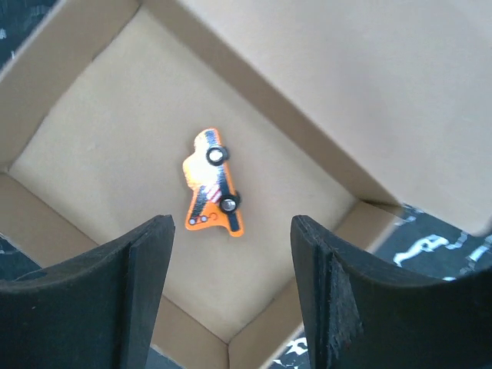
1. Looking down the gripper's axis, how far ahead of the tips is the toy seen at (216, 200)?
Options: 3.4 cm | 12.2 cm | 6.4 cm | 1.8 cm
6.4 cm
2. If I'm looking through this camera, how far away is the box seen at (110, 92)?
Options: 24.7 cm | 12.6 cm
24.7 cm
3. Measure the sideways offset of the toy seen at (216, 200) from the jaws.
1.5 cm to the left
